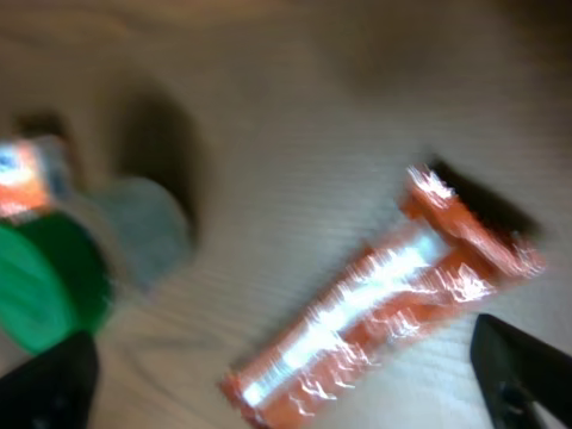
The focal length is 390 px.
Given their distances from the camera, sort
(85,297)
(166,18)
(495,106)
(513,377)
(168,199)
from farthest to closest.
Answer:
(168,199)
(166,18)
(85,297)
(495,106)
(513,377)

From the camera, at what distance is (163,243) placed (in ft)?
0.648

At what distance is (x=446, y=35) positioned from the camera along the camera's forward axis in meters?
0.136

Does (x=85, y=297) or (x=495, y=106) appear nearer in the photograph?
(x=495, y=106)

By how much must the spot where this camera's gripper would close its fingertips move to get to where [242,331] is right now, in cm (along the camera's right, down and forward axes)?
(-2.3, 3.5, 13.3)

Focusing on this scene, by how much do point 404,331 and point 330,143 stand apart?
0.086 m

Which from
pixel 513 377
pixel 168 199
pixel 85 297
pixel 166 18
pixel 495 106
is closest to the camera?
pixel 513 377

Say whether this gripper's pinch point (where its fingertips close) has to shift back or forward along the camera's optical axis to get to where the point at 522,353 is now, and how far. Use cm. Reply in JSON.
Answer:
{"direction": "back", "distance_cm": 1.8}

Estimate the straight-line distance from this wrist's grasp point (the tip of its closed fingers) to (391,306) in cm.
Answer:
8.1

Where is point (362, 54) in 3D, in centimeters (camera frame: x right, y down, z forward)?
(3.0, -6.2, 15.0)

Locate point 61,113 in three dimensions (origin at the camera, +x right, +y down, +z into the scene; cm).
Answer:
(-14.2, -6.4, 23.8)

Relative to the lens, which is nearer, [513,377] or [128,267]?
[513,377]

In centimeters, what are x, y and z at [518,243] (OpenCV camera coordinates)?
(8.6, 1.1, 14.4)

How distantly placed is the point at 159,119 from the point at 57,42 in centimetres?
8.4

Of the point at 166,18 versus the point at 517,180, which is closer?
the point at 517,180

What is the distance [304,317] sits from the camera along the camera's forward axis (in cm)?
19.6

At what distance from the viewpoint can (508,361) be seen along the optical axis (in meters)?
0.082

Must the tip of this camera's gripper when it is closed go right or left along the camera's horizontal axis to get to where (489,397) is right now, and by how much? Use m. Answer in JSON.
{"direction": "right", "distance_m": 0.050}

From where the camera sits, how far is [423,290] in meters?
0.153

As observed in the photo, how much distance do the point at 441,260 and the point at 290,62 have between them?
0.332 ft

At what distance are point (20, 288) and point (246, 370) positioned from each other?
12.6 centimetres

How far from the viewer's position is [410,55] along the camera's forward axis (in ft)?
0.470

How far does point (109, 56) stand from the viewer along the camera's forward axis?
207 millimetres

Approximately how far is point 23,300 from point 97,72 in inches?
5.05

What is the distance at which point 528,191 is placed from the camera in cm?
14.1

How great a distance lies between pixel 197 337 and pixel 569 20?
0.238 m

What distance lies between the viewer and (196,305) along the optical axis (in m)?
0.239
